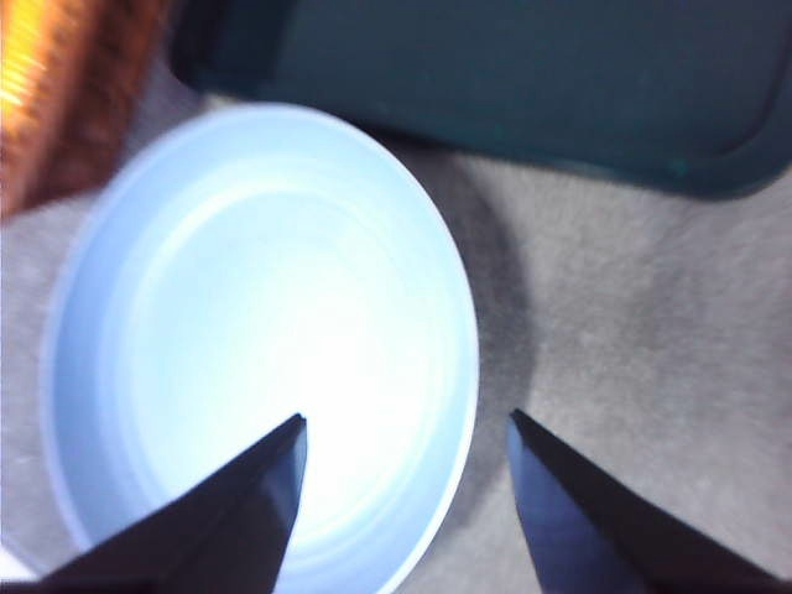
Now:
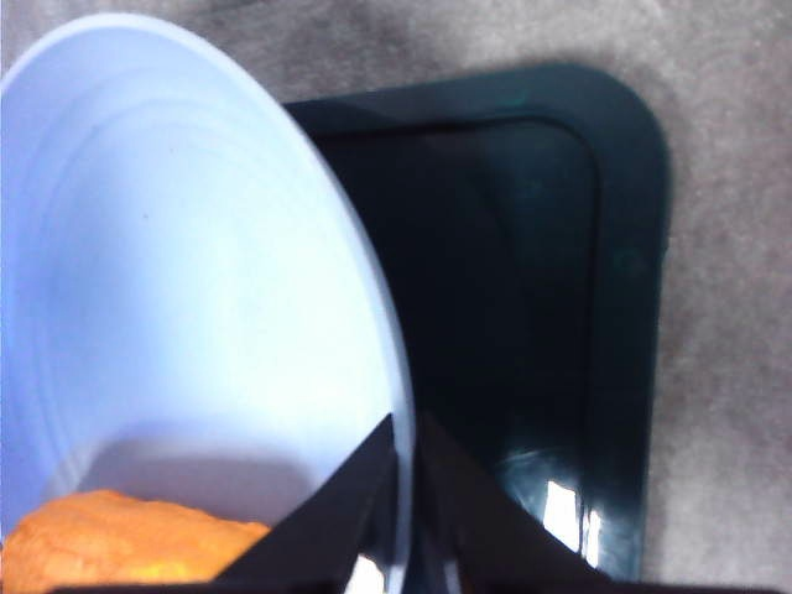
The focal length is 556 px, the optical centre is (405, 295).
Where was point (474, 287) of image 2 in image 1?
out of view
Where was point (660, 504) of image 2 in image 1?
out of view
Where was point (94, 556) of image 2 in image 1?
out of view
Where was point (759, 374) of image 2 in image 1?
out of view
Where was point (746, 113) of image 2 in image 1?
out of view
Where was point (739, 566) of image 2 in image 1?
out of view
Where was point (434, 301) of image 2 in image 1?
out of view
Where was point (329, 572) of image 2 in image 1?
on the gripper
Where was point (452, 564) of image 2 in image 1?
on the gripper
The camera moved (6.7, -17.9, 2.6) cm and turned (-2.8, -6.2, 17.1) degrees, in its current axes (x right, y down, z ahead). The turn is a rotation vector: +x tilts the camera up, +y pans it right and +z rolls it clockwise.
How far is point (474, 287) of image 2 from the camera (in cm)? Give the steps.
Same point in image 1: out of view, so can't triangulate
Estimated depth ≈ 13.5 cm
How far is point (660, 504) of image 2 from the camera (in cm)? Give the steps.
Same point in image 1: out of view, so can't triangulate
Estimated depth ≈ 12.0 cm
